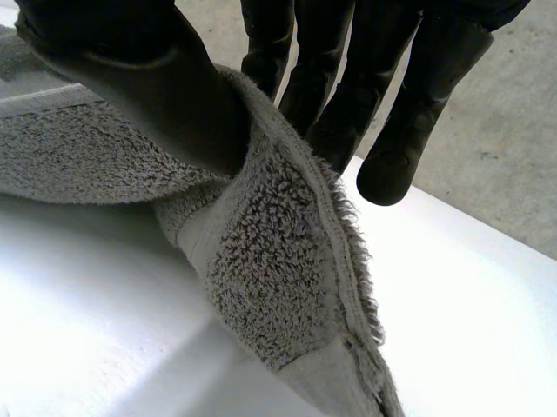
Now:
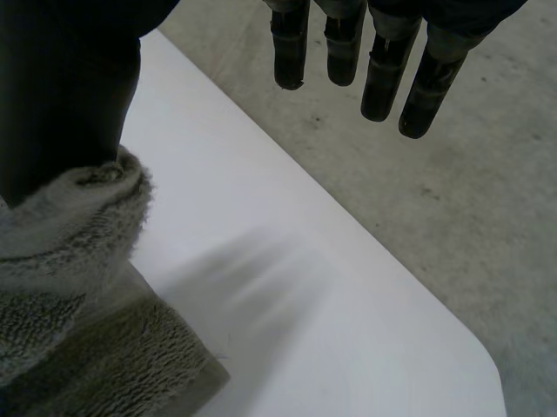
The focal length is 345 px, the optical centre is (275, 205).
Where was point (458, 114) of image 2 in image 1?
[496, 84]
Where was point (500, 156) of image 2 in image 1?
[543, 109]
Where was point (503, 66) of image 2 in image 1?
[526, 37]
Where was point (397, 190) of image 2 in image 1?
[458, 160]
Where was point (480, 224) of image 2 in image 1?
[540, 169]
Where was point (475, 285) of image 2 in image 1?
[549, 220]
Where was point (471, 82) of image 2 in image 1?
[501, 57]
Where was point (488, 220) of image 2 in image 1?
[546, 163]
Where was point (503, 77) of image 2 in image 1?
[528, 45]
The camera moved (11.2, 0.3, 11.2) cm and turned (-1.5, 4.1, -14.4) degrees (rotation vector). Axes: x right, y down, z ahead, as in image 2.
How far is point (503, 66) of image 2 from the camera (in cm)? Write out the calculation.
Match in image 1: (526, 37)
Lens distortion: small
With the camera's turn undone = (526, 37) rotated by (1.5, -4.1, 14.4) degrees = (525, 97)
Disparity in y = 97 - 66 = 31 px
Pixels from centre = 97 - 205 = -108 px
Depth = (focal length * move down - pixels from centre * move ahead) / disparity = (345 * 0.3 - (-108) * 11.2) / 31 = (103.5 - (-1209.6)) / 31 = 1313.1 / 31 = 42.4 cm
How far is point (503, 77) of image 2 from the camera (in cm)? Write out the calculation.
Match in image 1: (528, 45)
Lens distortion: small
With the camera's turn undone = (528, 45) rotated by (1.5, -4.1, 14.4) degrees = (525, 105)
Disparity in y = 105 - 77 = 28 px
Pixels from centre = 105 - 205 = -100 px
Depth = (focal length * move down - pixels from centre * move ahead) / disparity = (345 * 0.3 - (-100) * 11.2) / 28 = (103.5 - (-1120)) / 28 = 1223.5 / 28 = 43.7 cm
